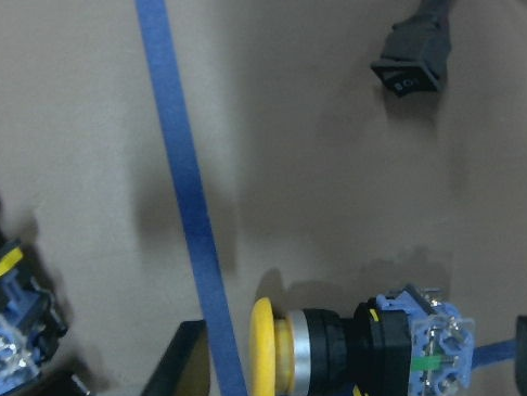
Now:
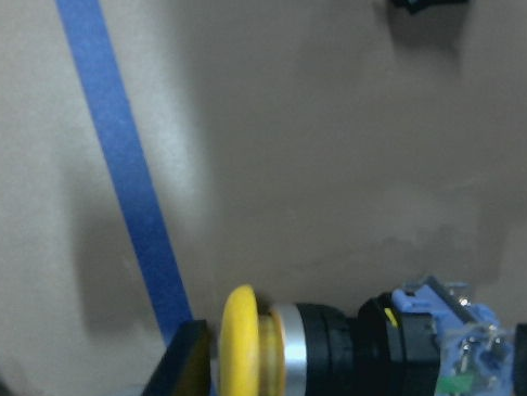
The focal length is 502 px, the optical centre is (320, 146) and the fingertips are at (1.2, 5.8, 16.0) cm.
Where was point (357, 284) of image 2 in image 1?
[353, 293]
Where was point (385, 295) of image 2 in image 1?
[371, 299]
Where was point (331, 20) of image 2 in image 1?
[342, 97]
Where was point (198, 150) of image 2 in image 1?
[243, 189]
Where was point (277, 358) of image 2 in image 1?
[288, 350]
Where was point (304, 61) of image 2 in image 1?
[319, 127]
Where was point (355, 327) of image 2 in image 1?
[349, 325]
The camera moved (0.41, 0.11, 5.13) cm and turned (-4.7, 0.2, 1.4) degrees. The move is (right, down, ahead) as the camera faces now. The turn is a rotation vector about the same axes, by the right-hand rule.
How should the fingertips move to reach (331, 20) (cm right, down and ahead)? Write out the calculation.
Same point in image 1: (342, 97)
Lens distortion: small
With the camera's turn undone = (342, 97) rotated by (4.7, -0.2, -1.4) degrees = (339, 55)
Shift in y = 55 - 20 = 35 px
Pixels from centre = 55 - 146 = -91 px
Depth = (focal length × move down - pixels from centre × move ahead) / shift = (502 × 0.11 - (-91) × 5.13) / 35 = (55.22 - (-466.83)) / 35 = 522.05 / 35 = 14.9 cm
Right of the camera = (x - centre x) × depth / focal length = (331 - 320) × 14.9 / 502 = 0.3 cm
Down from the camera = (y - centre y) × depth / focal length = (20 - 146) × 14.9 / 502 = -3.7 cm
From the fingertips = (right, down, depth) - fingertips = (0.3, -3.7, 14.9) - (1.2, 5.8, 16.0) = (-0.9, -9.5, -1.1) cm
Would closing now pinch that exact spot? no
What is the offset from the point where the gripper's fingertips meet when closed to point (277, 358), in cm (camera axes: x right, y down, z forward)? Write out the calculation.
Same point in image 1: (288, 350)
Lens distortion: small
With the camera's turn undone = (288, 350) rotated by (4.7, -0.2, -1.4) degrees = (292, 304)
Shift in y = 304 - 358 = -54 px
Pixels from centre = 304 - 146 = 158 px
Depth = (focal length × move down - pixels from centre × move ahead) / shift = (502 × 0.11 - 158 × 5.13) / (-54) = (55.22 - 810.54) / (-54) = -755.32 / (-54) = 14.0 cm
Right of the camera = (x - centre x) × depth / focal length = (277 - 320) × 14.0 / 502 = -1.2 cm
Down from the camera = (y - centre y) × depth / focal length = (358 - 146) × 14.0 / 502 = 5.9 cm
From the fingertips = (right, down, depth) - fingertips = (-1.2, 5.9, 14.0) - (1.2, 5.8, 16.0) = (-2.4, 0.1, -2.0) cm
Would closing now pinch that exact spot? maybe
